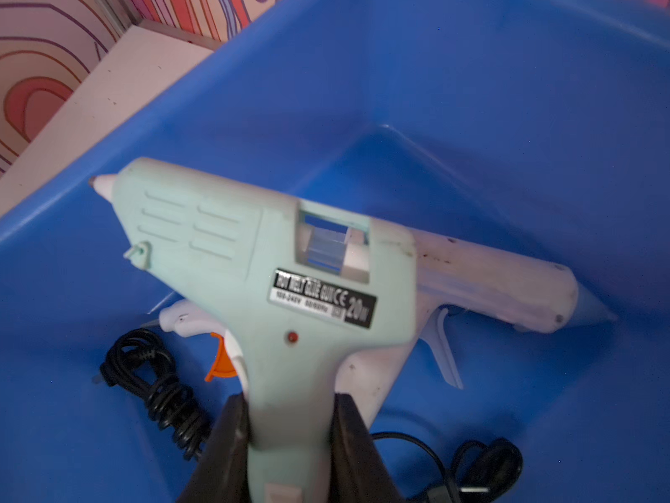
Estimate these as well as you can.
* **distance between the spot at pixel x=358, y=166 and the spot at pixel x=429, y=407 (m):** 0.196
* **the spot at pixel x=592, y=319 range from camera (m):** 0.197
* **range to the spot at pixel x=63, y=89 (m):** 0.380
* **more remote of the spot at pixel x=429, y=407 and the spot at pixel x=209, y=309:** spot at pixel x=429, y=407
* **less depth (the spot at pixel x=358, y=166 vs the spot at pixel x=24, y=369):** spot at pixel x=24, y=369
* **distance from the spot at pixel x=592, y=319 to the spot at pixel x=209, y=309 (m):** 0.226
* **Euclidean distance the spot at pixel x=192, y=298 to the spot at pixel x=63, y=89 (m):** 0.542
